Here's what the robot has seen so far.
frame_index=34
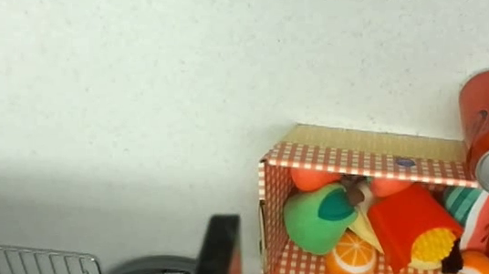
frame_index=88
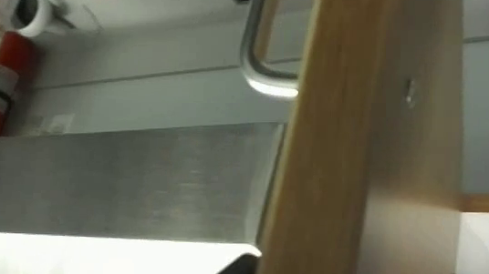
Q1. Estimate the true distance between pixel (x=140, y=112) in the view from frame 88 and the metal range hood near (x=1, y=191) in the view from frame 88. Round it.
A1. 0.95 m

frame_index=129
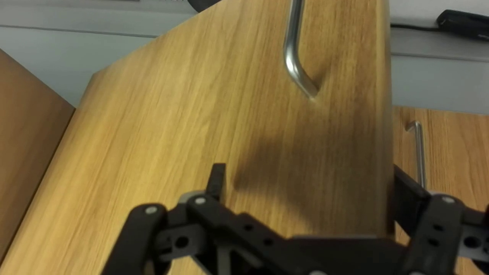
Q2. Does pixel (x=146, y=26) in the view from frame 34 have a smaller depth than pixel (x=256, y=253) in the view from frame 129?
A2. No

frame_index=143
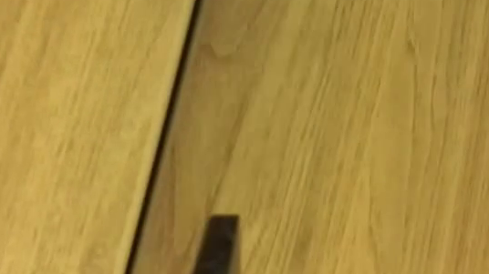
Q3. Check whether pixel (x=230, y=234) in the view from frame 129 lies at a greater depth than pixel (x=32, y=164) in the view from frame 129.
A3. No

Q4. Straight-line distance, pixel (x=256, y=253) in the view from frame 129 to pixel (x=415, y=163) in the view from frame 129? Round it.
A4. 0.35 m

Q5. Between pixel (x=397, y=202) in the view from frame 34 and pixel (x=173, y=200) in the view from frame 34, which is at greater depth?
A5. Pixel (x=173, y=200) in the view from frame 34

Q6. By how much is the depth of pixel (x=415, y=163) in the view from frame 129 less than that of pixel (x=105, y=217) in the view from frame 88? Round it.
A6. 0.06 m

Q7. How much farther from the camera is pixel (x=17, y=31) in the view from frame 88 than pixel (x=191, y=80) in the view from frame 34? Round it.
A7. 0.66 m

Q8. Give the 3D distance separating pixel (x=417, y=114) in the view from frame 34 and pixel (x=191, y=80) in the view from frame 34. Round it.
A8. 0.23 m

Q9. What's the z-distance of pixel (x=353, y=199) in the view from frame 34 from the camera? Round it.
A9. 0.68 m

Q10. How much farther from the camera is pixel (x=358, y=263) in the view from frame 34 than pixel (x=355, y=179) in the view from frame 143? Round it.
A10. 0.41 m

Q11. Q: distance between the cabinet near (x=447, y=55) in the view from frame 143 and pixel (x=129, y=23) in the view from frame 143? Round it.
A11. 0.15 m

